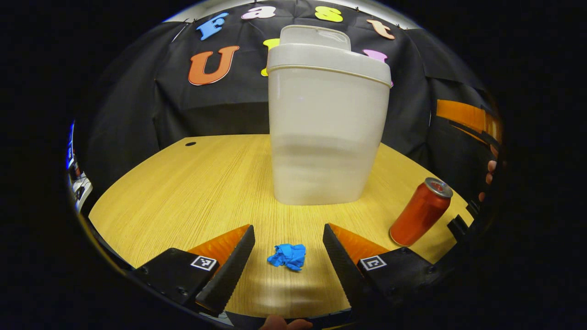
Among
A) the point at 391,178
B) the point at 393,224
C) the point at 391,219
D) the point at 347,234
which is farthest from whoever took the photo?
the point at 391,178

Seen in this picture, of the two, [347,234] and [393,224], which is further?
[393,224]

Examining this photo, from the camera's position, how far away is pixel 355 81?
0.494 ft

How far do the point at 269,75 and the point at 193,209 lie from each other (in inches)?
11.03

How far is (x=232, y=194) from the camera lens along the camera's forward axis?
0.27 meters

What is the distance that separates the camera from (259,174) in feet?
1.15

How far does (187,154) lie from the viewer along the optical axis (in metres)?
0.44

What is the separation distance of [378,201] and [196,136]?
0.86m

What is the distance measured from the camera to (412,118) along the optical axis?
1.856ft

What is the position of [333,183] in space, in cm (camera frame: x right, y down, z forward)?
(6.8, 2.9, 23.3)

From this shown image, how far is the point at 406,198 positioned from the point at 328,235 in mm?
265

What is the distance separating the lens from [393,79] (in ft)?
1.74

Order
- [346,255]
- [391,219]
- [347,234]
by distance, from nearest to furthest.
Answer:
[346,255] < [347,234] < [391,219]

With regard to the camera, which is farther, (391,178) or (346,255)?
(391,178)

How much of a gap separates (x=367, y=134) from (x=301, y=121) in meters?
0.10

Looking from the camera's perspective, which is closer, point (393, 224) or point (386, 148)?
point (393, 224)

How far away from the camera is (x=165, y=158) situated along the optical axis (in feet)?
1.31

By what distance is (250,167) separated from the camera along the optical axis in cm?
37.8

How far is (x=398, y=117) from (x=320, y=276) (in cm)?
87.9

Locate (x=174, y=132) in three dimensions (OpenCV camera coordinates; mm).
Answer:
(-700, -242, 645)

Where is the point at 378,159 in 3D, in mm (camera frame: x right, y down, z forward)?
(305, -33, 454)

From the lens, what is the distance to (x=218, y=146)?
526 mm

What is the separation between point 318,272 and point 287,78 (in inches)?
10.85
